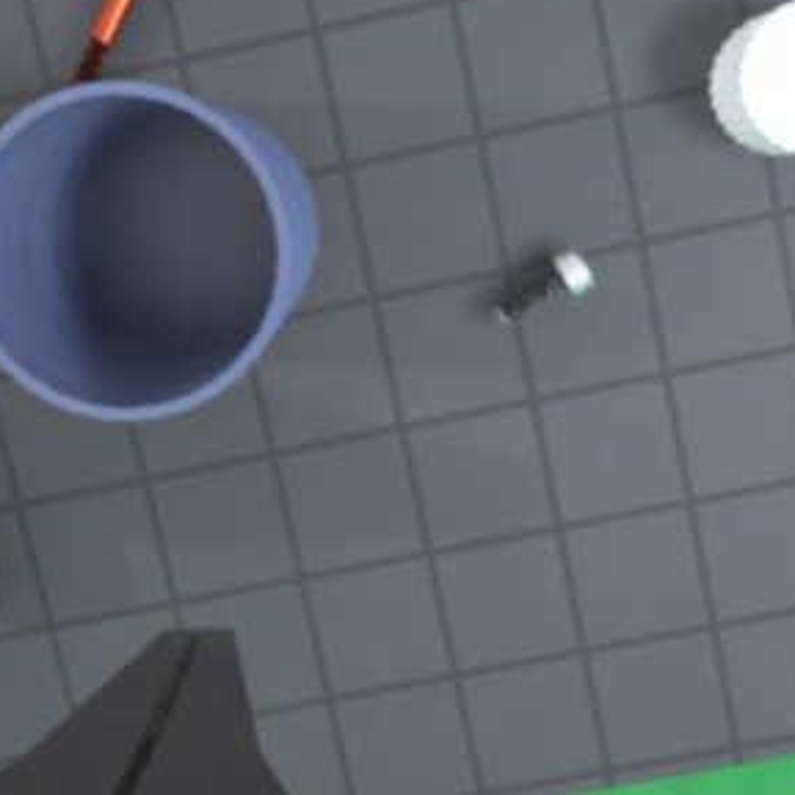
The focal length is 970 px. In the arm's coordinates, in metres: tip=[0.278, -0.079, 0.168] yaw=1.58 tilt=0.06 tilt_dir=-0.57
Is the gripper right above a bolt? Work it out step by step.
Bolt: at (550, 282)
Going straight down, the gripper lands at: (297, 400)
Error right in the image ≈ 0.081 m
Error up in the image ≈ 0.039 m
Image right, in the arm's axes = (cos(yaw), sin(yaw)) = (cos(1.58), sin(1.58)) = (-0.009, 1.000)
Image up, in the arm's axes = (-sin(yaw), cos(yaw)) = (-1.000, -0.009)
Move = error right × image right + error up × image up = 0.081 × (-0.009, 1.000) + 0.039 × (-1.000, -0.009) = (-0.040, 0.081) m
Goal = tip + move = (0.278, -0.079) + (-0.040, 0.081) = (0.238, 0.002) m
Length of the move = √((-0.040)² + 0.081²) = 0.090 m
Lined up (within 0.02 m)? 0.090 ≥ 0.02, so no
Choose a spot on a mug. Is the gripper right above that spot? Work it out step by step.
Mug: at (125, 249)
Going straight down, the gripper lands at: (297, 400)
Error right in the image ≈ -0.054 m
Error up in the image ≈ 0.050 m
Image right, in the arm's axes = (cos(yaw), sin(yaw)) = (cos(1.58), sin(1.58)) = (-0.009, 1.000)
Image up, in the arm's axes = (-sin(yaw), cos(yaw)) = (-1.000, -0.009)
Move = error right × image right + error up × image up = -0.054 × (-0.009, 1.000) + 0.050 × (-1.000, -0.009) = (-0.050, -0.054) m
Goal = tip + move = (0.278, -0.079) + (-0.050, -0.054) = (0.228, -0.133) m
Length of the move = √((-0.050)² + (-0.054)²) = 0.074 m
Lined up (within 0.02 m)? 0.074 ≥ 0.02, so no
